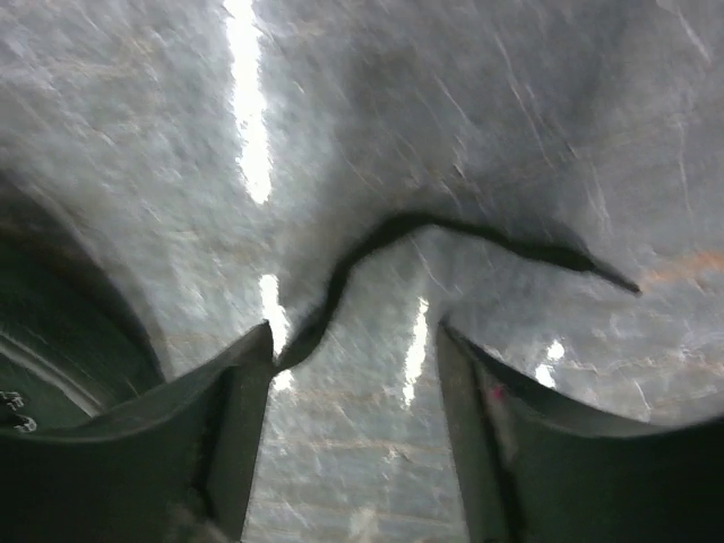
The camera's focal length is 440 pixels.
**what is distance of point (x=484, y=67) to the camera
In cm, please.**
about 9.9 centimeters

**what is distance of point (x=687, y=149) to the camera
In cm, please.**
about 10.3 centimeters

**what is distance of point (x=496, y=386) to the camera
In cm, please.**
about 9.1 centimeters

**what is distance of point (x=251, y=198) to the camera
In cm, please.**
about 13.0 centimeters

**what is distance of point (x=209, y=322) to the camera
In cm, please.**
about 16.6 centimeters

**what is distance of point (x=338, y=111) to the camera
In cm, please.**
about 11.0 centimeters

